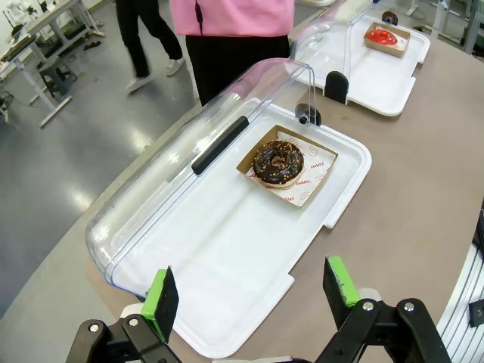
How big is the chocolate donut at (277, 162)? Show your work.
True size ≈ 9.0 cm
Edges: (255, 154), (300, 173)
Apparent size = √((300 − 255)² + (173 − 154)²) = 49 px
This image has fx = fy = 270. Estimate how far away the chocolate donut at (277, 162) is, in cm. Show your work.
Depth = focal length × true size ÷ apparent size = 270 × 9.0 ÷ 49 = 49.6 cm
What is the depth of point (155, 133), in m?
1.982
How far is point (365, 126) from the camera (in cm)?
53.5
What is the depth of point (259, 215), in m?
0.475
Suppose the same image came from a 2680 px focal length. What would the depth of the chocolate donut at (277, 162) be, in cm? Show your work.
Depth = focal length × true size ÷ apparent size = 2680 × 9.0 ÷ 49 = 492.2 cm
